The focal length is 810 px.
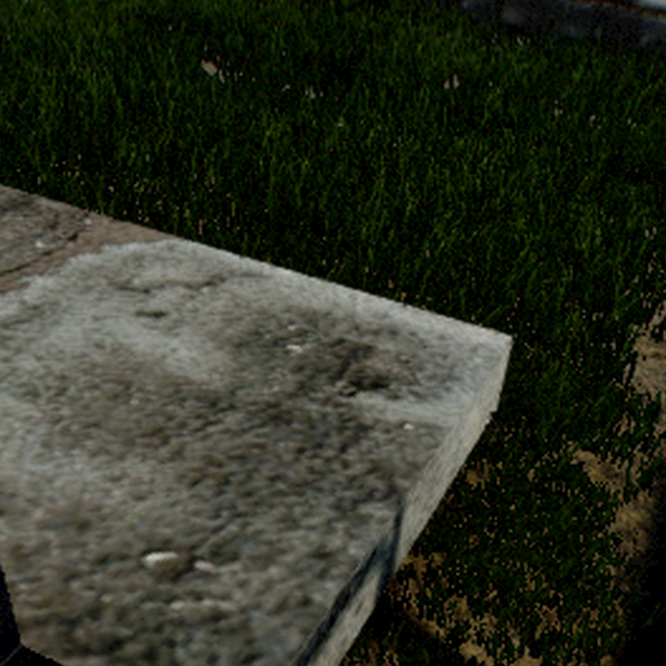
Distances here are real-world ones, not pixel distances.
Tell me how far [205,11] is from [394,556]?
41.9ft

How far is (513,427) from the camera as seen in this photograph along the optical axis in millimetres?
4957

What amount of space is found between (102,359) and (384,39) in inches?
431

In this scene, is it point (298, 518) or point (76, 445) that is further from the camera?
point (76, 445)

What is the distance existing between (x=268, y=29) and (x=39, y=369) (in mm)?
11253

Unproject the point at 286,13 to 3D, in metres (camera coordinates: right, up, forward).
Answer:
(-0.72, 5.20, 15.15)

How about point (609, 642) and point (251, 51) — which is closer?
point (609, 642)

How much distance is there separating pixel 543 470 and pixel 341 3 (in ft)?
45.7

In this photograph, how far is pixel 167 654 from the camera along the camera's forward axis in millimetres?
2518

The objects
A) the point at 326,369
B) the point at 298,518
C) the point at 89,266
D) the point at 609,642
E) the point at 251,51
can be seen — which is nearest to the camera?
the point at 298,518

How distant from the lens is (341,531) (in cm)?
310

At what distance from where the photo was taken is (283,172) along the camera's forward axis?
810 cm

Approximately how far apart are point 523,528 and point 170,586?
2.03 m

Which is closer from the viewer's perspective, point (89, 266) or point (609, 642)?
point (609, 642)

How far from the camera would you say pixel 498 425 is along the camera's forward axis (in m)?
4.68

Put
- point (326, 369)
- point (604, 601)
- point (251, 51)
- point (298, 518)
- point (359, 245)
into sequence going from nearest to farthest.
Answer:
point (298, 518)
point (604, 601)
point (326, 369)
point (359, 245)
point (251, 51)

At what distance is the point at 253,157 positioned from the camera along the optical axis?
784cm

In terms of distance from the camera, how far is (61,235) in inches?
211

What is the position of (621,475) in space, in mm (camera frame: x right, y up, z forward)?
(1752, -874, 4700)

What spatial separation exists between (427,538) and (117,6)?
40.5 feet

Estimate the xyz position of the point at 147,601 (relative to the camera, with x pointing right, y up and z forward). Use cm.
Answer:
(-64, -94, 272)

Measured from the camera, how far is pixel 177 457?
11.3 ft

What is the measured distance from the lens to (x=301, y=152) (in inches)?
332
